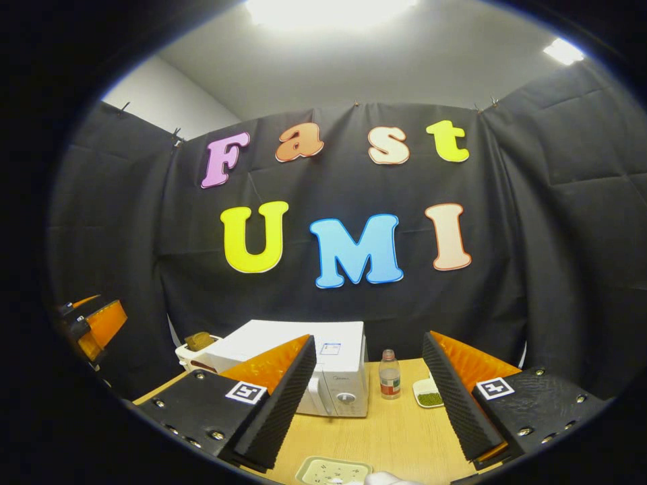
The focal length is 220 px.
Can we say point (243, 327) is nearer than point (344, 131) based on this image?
Yes

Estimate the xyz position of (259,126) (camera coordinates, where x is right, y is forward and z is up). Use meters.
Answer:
(-0.392, 0.990, 0.715)

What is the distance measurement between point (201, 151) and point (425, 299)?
1.426 meters

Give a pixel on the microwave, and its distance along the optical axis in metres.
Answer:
(331, 364), 0.404 metres

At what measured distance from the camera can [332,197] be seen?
2.804 feet

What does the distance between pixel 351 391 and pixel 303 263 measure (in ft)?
1.821

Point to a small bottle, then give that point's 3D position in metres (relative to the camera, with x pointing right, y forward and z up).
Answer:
(390, 374), at (0.162, 0.464, -0.411)

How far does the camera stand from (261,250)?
2.872 ft

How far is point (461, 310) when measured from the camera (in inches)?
26.59

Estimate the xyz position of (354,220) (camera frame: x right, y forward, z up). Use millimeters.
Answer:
(117, 823, 96)

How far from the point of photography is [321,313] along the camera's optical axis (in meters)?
0.794

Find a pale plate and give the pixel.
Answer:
[331, 469]

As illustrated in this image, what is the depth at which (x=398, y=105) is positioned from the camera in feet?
2.991

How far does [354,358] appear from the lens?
0.422 meters

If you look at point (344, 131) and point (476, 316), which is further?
point (344, 131)

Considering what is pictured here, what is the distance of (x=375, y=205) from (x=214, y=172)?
82.7cm

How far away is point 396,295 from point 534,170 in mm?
839

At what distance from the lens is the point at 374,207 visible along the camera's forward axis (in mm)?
818

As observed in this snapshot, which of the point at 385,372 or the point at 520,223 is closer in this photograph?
the point at 385,372

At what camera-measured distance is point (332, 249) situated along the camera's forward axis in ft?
2.688
